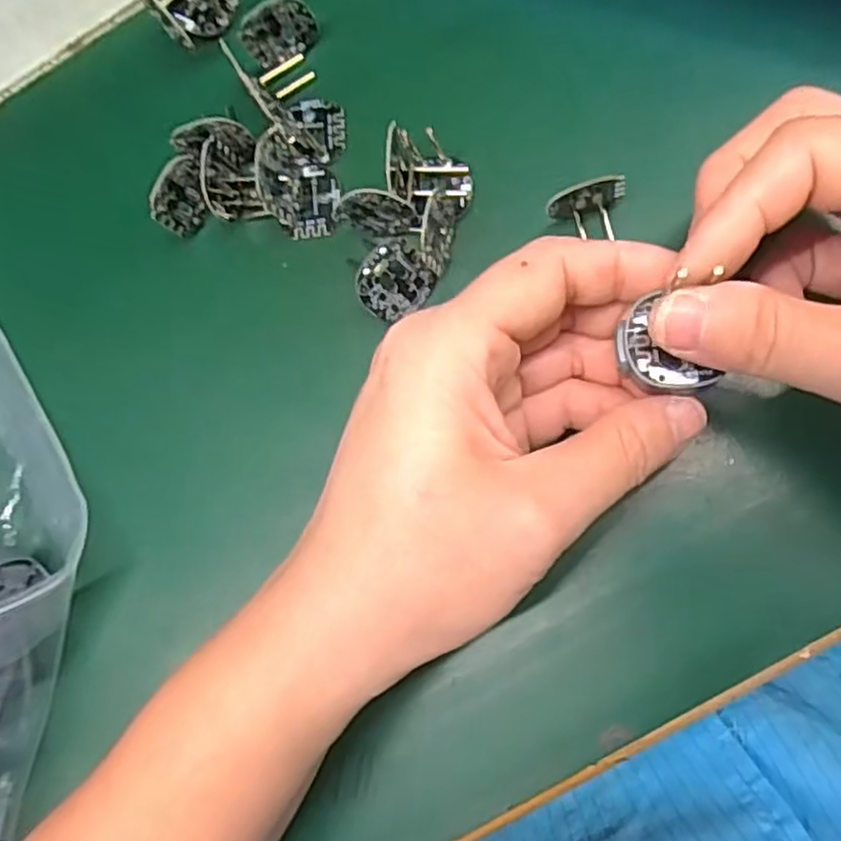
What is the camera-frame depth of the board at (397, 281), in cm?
21.9
